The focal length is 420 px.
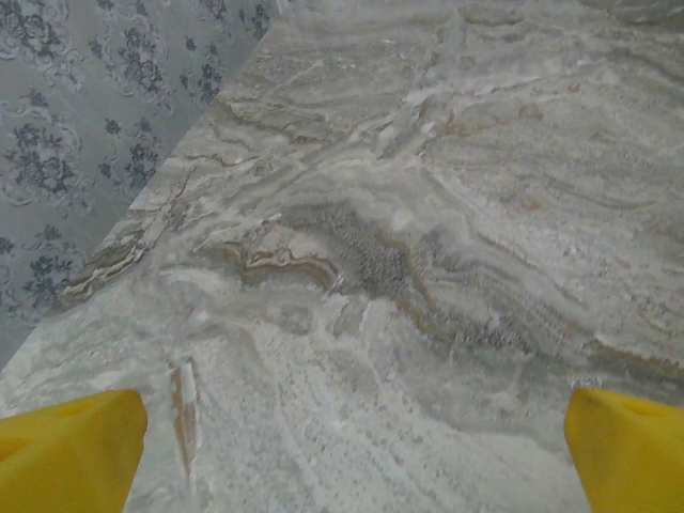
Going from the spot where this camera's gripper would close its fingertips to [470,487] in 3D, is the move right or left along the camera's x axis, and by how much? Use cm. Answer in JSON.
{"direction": "right", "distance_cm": 4.2}

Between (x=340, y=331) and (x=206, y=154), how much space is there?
0.570 feet

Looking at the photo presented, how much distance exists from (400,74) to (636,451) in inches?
11.14

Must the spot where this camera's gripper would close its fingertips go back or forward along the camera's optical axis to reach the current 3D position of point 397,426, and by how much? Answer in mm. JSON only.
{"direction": "forward", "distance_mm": 71}

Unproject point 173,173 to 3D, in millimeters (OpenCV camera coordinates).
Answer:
(-119, -57, 287)

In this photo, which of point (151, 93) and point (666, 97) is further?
point (151, 93)

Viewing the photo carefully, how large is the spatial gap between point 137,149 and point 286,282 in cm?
21.9

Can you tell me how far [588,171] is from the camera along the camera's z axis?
0.22 meters

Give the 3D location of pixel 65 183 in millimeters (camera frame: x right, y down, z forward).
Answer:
(-199, -52, 293)

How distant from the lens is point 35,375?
0.21 m

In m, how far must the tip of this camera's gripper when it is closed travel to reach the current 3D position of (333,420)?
0.08

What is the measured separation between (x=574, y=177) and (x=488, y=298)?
86 mm

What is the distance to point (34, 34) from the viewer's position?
262mm

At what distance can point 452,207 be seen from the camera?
0.22 m

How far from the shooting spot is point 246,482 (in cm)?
16.2

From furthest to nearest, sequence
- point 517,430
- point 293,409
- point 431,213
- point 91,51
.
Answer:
point 91,51
point 431,213
point 293,409
point 517,430

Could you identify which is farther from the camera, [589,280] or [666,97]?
[666,97]

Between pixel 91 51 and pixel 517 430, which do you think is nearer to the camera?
pixel 517 430

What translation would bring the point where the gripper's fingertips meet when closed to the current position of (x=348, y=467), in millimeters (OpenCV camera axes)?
(-1, 45, 65)

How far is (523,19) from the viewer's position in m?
0.31

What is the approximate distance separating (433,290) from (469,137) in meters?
0.11

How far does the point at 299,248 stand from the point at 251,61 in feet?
0.71

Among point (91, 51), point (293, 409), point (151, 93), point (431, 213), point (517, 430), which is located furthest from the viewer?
point (151, 93)

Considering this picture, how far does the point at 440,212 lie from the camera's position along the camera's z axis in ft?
0.72

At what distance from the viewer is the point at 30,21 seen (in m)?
0.26

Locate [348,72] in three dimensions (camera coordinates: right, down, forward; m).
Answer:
(0.001, -0.140, 0.317)

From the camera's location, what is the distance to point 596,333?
0.17 meters
